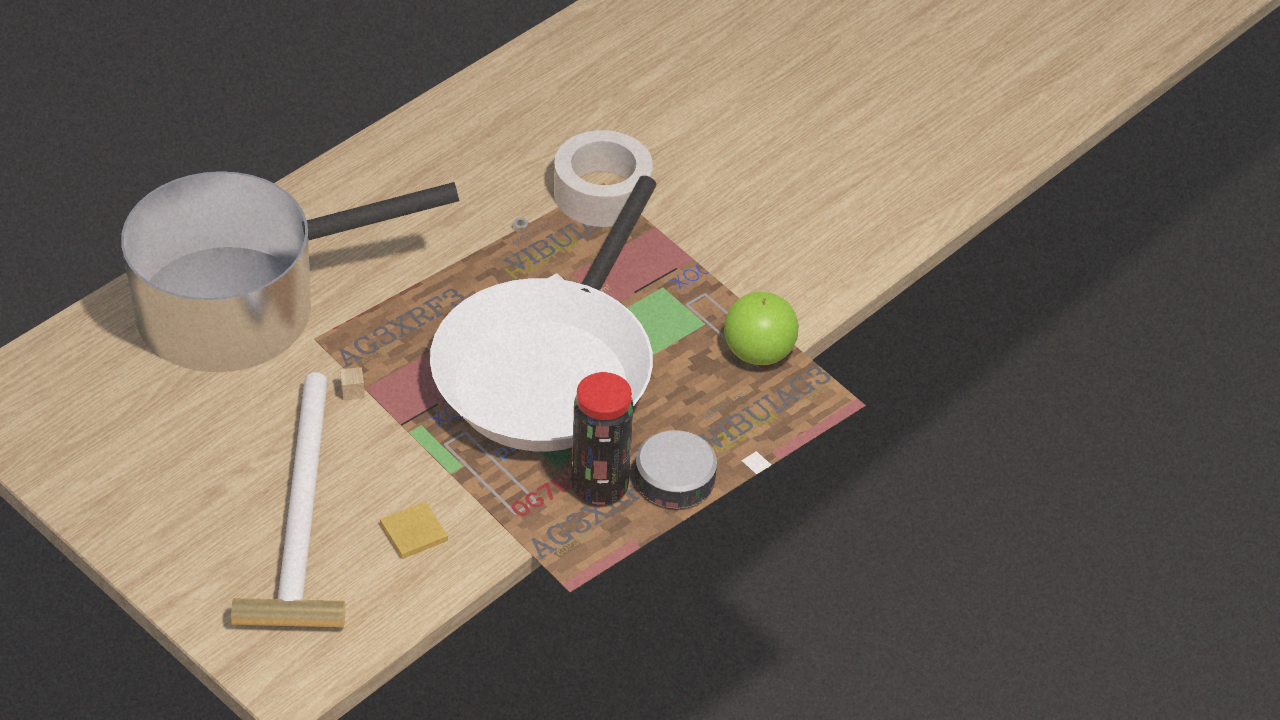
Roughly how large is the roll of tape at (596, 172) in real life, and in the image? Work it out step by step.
Real size ≈ 12.2 cm
Opposite edges: (564, 213), (627, 135)
Apparent size = √((627 - 564)² + (213 - 135)²) = 100 px
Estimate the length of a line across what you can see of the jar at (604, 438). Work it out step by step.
Real size ≈ 5.8 cm
Opposite edges: (573, 437), (630, 439)
Apparent size = √((630 - 573)² + (439 - 437)²) = 57 px
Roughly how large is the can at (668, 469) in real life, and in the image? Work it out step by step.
Real size ≈ 8.4 cm
Opposite edges: (635, 469), (716, 469)
Apparent size = 716 - 635 = 81 px
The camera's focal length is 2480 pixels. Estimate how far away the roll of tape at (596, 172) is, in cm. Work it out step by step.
Distance = focal length · real size / apparent size = 2480 · 12.2 / 100 = 302.6 cm
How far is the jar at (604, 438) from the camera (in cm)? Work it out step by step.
Distance = focal length · real size / apparent size = 2480 · 5.8 / 57 = 252.4 cm
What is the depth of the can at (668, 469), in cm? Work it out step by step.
Distance = focal length · real size / apparent size = 2480 · 8.4 / 81 = 257.2 cm
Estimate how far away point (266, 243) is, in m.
2.809
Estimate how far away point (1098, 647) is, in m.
3.421
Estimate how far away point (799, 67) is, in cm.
309.1
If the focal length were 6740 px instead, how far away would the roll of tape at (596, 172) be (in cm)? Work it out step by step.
Distance = focal length · real size / apparent size = 6740 · 12.2 / 100 = 822.3 cm
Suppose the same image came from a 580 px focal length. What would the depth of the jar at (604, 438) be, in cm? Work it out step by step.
Distance = focal length · real size / apparent size = 580 · 5.8 / 57 = 59.0 cm
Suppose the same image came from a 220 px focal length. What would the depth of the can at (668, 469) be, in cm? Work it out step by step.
Distance = focal length · real size / apparent size = 220 · 8.4 / 81 = 22.8 cm
